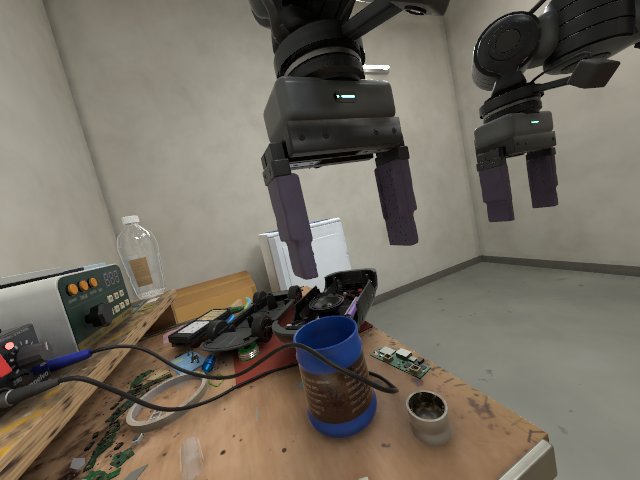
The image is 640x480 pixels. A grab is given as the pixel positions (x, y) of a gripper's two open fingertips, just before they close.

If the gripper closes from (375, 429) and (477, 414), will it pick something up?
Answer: No

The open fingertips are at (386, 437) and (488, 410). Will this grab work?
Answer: No

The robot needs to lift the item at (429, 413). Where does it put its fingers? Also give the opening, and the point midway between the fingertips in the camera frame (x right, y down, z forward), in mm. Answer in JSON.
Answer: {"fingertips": [[410, 385], [449, 477]], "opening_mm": 73, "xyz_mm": [77, 133, 172]}

